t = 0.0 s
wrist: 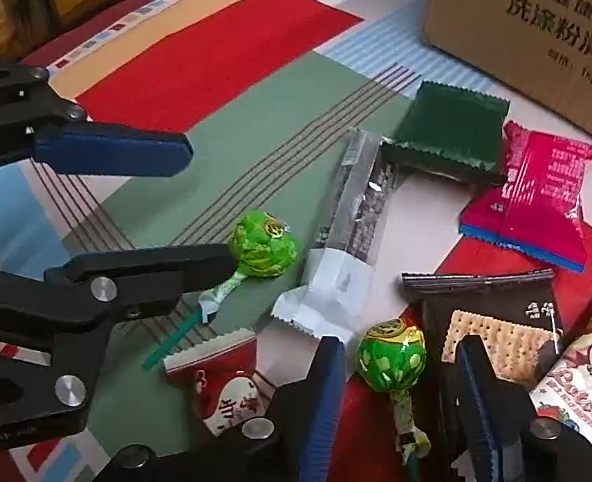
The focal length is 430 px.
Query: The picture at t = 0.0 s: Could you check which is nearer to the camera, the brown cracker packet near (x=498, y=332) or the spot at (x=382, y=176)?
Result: brown cracker packet near (x=498, y=332)
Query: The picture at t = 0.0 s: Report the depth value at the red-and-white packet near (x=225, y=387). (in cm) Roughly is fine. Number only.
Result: 13
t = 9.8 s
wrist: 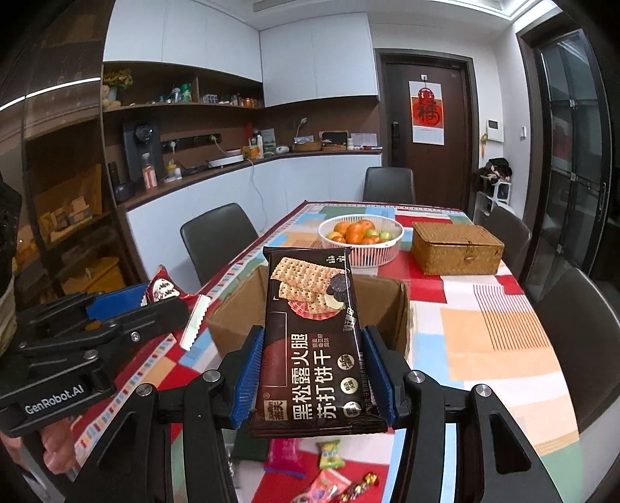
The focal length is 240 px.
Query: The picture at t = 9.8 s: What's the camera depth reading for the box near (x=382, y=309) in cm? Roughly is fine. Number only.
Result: 35
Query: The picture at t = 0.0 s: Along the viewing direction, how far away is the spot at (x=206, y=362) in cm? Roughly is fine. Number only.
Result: 14
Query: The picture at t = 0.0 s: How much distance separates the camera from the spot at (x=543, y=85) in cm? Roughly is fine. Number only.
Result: 20
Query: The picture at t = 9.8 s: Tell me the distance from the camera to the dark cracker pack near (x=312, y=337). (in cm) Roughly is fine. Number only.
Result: 11
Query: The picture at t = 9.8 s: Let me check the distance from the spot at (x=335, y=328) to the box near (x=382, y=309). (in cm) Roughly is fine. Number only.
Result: 25
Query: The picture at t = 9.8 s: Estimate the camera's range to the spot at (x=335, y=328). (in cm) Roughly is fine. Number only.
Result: 11
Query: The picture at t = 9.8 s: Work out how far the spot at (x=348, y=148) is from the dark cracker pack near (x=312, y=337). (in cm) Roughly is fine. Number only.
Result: 222
